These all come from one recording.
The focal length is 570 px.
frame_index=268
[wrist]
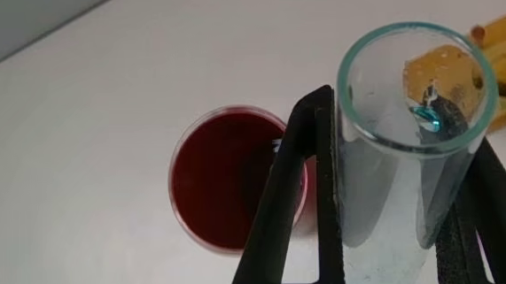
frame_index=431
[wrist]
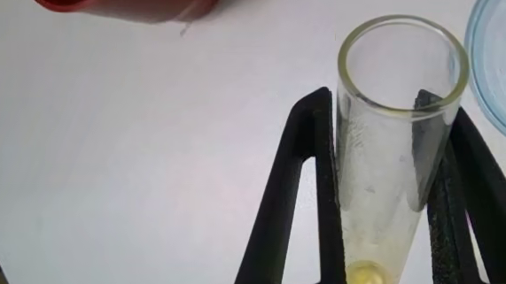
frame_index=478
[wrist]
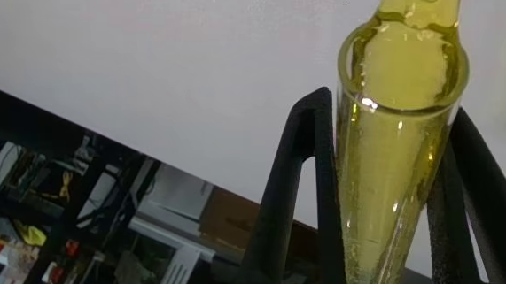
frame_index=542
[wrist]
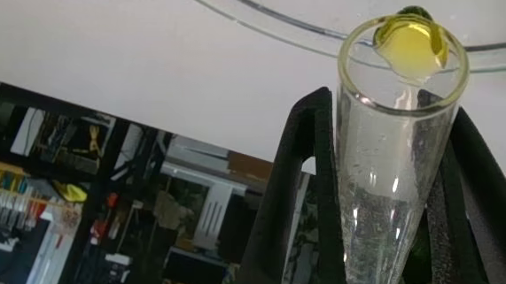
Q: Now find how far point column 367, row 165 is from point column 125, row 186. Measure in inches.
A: 80.2 inches
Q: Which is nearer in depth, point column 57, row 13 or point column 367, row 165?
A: Point column 367, row 165
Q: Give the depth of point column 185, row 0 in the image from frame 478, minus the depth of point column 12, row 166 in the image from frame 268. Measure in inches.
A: -9.8 inches
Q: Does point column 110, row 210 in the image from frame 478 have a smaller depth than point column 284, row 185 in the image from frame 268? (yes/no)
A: No
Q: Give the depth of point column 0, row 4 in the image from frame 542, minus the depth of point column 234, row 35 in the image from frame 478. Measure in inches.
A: 2.4 inches
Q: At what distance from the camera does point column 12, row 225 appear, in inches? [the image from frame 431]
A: 18.6 inches
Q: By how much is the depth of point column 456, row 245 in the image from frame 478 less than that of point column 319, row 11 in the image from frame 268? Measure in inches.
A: 12.8 inches
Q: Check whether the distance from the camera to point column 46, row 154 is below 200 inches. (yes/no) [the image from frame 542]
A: Yes
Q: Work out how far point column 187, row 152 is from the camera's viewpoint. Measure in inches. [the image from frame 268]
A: 13.3 inches
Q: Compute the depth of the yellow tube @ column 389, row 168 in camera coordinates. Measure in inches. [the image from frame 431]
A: 4.1 inches
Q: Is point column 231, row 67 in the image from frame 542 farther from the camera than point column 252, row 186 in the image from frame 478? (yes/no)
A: No
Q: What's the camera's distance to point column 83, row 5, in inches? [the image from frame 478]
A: 11.2 inches
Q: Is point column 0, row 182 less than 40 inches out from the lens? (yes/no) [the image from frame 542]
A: No
